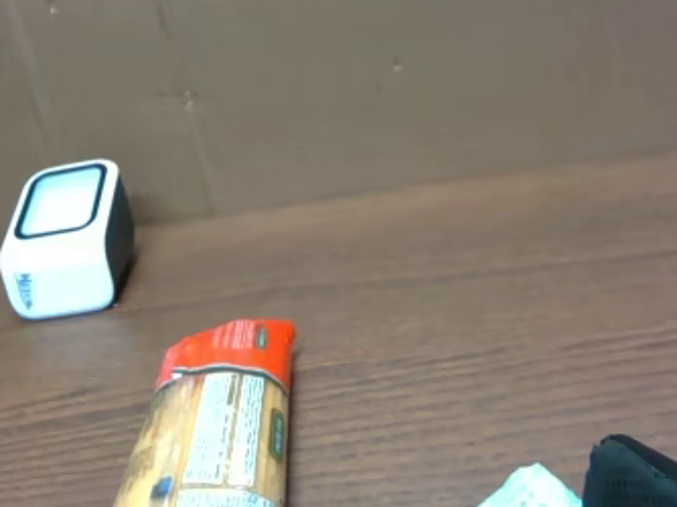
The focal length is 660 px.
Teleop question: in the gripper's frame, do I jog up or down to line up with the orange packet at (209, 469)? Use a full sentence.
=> For pointing at the orange packet at (209, 469), the required vertical shift in gripper coordinates is down.
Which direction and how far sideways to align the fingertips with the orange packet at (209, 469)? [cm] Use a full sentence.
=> With respect to the gripper tips, the lateral displacement of the orange packet at (209, 469) is 3.0 cm left.
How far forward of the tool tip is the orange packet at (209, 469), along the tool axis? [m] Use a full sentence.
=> The approach-axis offset between the TCP and the orange packet at (209, 469) is 0.154 m.
